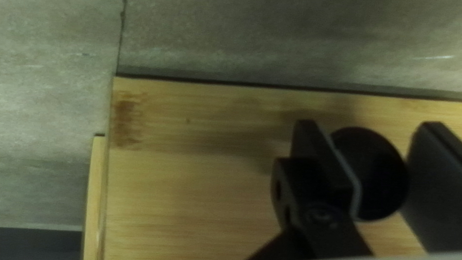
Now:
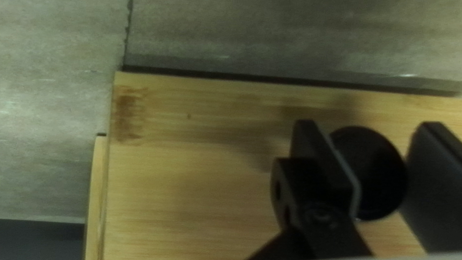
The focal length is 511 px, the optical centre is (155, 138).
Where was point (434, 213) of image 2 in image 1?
on the gripper
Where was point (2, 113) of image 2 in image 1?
out of view
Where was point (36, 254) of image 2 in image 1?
out of view
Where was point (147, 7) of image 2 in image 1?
out of view
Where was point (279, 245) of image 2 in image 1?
on the gripper
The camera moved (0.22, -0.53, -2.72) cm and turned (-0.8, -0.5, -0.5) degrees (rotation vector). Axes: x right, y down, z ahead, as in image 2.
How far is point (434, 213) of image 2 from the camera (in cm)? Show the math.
Match in image 1: it moves with the camera, so can't triangulate
Depth by eye ≈ 13.9 cm
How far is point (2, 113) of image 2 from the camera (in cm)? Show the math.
Match in image 1: out of view, so can't triangulate
Depth by eye ≈ 26.5 cm
